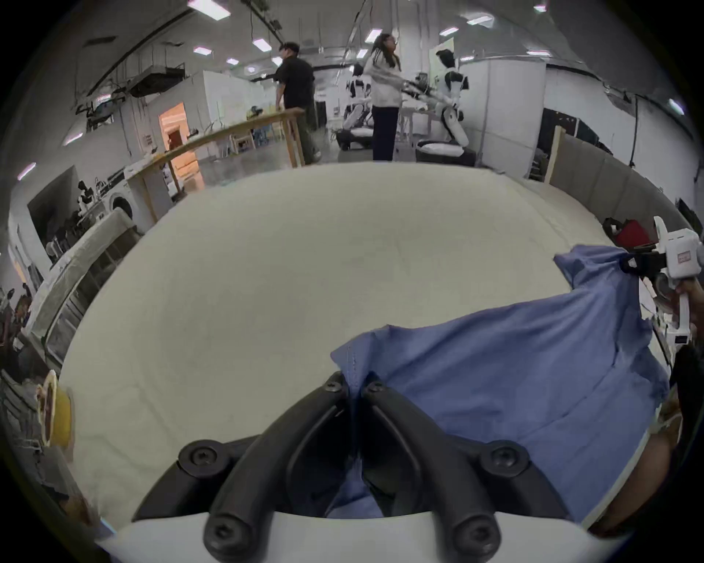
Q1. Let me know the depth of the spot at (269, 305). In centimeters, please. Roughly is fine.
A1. approx. 27 cm

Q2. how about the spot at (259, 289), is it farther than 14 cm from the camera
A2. yes

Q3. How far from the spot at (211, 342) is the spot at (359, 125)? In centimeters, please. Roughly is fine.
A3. approx. 396 cm

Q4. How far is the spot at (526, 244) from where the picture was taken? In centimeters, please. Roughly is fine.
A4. approx. 35 cm

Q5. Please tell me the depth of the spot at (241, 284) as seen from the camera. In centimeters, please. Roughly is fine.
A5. approx. 31 cm

